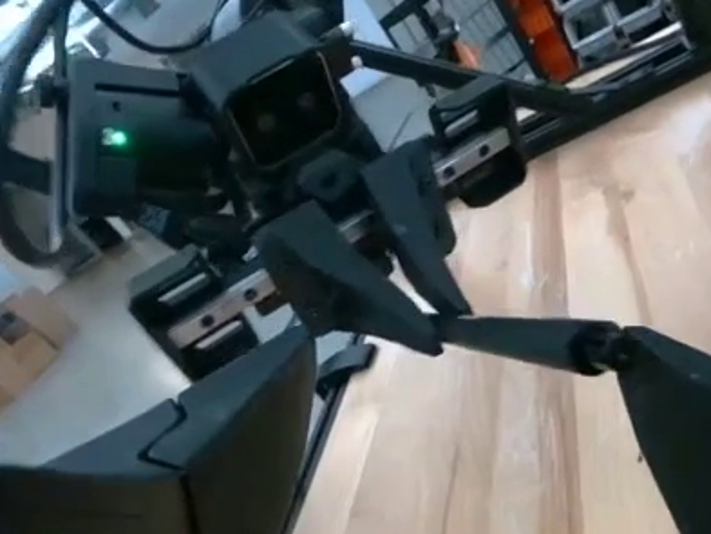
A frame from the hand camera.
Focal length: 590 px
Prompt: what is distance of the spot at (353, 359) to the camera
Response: 18.6 in

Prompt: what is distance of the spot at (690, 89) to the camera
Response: 19.1 in

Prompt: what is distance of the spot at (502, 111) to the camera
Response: 10.2 in

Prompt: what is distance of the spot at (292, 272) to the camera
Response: 8.9 in

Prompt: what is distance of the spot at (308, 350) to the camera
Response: 3.9 in

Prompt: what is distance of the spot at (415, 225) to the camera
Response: 8.7 in

